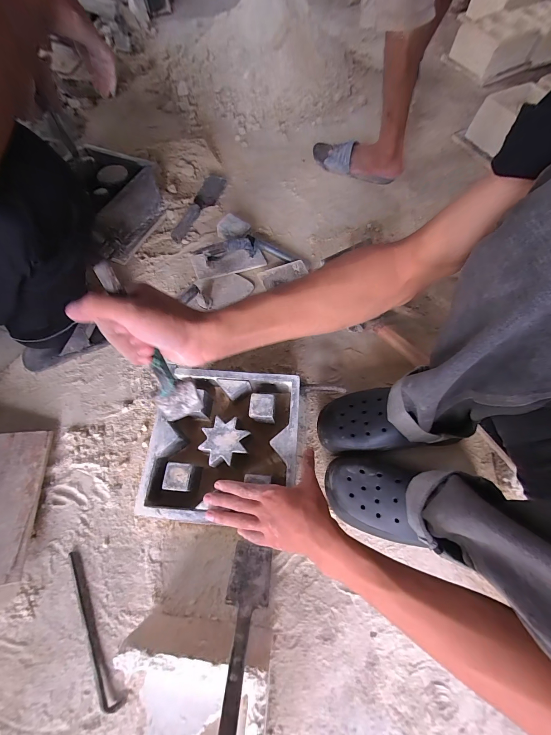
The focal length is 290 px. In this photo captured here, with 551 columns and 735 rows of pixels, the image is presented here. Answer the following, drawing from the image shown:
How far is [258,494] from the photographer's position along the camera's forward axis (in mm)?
384

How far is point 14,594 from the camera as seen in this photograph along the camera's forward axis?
0.475m

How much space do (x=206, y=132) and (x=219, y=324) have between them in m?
1.047

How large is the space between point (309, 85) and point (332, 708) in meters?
1.605

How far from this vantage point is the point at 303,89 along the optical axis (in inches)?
39.61

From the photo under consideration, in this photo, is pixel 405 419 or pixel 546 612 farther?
pixel 405 419

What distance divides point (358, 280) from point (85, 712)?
0.719 meters

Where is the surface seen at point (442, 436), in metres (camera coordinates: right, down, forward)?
(0.237, 0.099, 0.407)

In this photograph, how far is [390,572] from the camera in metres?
0.290

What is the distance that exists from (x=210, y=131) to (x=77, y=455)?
1078 mm

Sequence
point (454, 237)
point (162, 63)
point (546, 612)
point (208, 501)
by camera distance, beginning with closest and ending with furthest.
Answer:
point (546, 612) → point (454, 237) → point (208, 501) → point (162, 63)

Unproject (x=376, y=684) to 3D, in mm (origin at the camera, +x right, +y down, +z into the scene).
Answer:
(148, 464, 418)

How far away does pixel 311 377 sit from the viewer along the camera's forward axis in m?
0.616

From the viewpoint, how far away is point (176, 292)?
70.3 centimetres

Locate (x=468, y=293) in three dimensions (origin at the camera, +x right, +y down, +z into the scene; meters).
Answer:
(0.152, -0.058, 0.224)

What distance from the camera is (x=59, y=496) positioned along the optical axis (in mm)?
537

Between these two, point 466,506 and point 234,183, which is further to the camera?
point 234,183

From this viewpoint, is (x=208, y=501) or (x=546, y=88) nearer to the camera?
(x=208, y=501)

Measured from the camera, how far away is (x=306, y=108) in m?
1.014

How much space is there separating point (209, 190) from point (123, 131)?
0.506 metres

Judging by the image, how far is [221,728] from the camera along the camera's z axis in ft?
0.999

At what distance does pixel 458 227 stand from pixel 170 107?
122.0 cm

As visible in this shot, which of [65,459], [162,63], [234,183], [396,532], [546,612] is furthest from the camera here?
[162,63]
